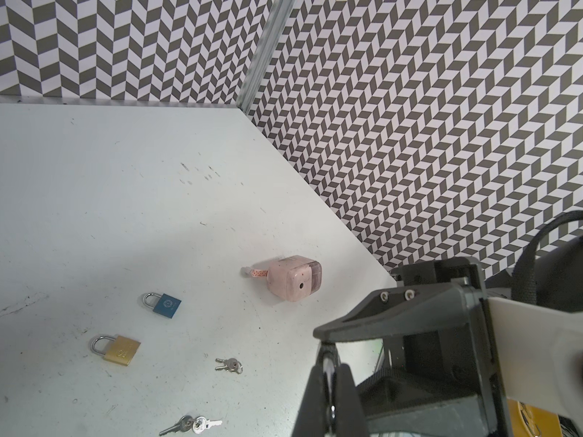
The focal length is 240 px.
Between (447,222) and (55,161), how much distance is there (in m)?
0.798

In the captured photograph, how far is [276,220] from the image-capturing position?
1.866 ft

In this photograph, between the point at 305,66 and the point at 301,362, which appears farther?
the point at 305,66

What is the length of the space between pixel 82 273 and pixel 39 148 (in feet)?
0.646

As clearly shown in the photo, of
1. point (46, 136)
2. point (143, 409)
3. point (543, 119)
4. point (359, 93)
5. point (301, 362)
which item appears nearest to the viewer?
point (143, 409)

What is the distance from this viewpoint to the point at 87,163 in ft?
1.400

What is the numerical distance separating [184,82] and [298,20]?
326mm

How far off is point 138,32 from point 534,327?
671 mm

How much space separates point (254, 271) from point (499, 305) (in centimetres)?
36.3

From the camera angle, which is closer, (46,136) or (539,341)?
(539,341)

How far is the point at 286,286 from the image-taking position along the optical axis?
1.317ft

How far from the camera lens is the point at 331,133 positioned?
72.4cm

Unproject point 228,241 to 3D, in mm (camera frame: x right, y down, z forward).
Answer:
(-109, 45, 464)

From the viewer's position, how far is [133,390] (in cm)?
27.8

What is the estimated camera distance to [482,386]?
107 millimetres

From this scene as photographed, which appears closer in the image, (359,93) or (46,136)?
(46,136)

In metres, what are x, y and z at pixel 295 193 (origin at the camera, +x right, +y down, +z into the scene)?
(0.020, -0.059, 0.672)

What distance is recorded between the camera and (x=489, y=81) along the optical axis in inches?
19.61

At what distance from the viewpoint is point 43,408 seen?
9.65 inches

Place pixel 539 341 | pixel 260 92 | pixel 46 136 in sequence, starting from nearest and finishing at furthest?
pixel 539 341 < pixel 46 136 < pixel 260 92

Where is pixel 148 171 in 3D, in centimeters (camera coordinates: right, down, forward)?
(-24.3, -7.2, 47.4)

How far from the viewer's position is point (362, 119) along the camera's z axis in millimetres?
667

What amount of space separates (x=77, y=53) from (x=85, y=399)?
49.0 centimetres
